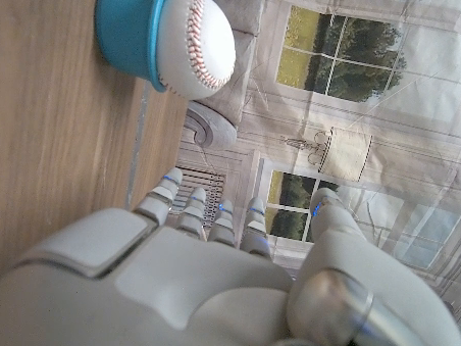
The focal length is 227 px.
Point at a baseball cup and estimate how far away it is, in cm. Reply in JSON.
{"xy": [174, 44], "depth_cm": 15.7}
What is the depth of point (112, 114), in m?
0.211
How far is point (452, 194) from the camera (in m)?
0.574
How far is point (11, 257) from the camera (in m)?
0.134
